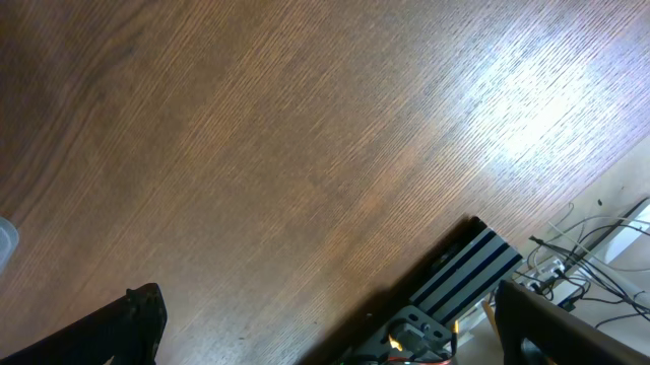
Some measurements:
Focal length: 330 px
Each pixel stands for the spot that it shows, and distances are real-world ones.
straight-line distance the spot at x=70, y=207 to the spot at x=259, y=122:
19.2 centimeters.
measured depth of the spot at x=259, y=122:
27.4 centimeters.
the spot at x=372, y=85 camera depth:
26.5 centimeters.
the spot at x=70, y=207 z-depth:
29.6 centimeters.
the spot at x=229, y=45 distance from lens:
25.2 centimeters.
point-to-point distance the spot at x=583, y=103–the spot at x=372, y=85:
17.9 centimeters.
